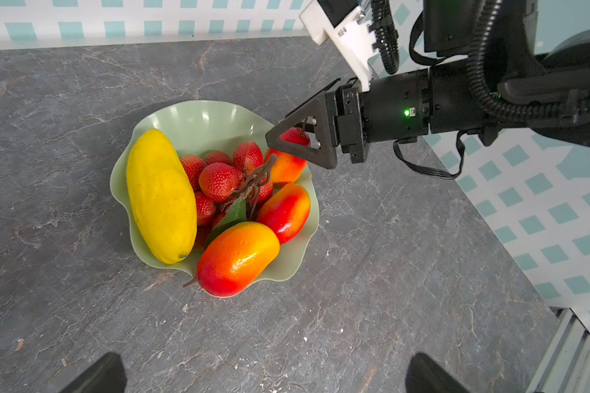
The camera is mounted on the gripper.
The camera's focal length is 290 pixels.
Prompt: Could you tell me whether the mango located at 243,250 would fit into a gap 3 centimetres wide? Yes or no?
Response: no

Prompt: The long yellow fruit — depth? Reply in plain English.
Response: Around 24.7 centimetres.

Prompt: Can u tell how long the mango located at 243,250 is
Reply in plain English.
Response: It's about 7.6 centimetres long.

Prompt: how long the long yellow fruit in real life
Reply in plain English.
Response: My estimate is 11.3 centimetres.

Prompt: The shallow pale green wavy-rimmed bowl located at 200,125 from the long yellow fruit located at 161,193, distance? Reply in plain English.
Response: Looks like 14.3 centimetres.

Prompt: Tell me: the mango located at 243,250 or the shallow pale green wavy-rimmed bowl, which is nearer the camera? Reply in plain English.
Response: Looks like the mango.

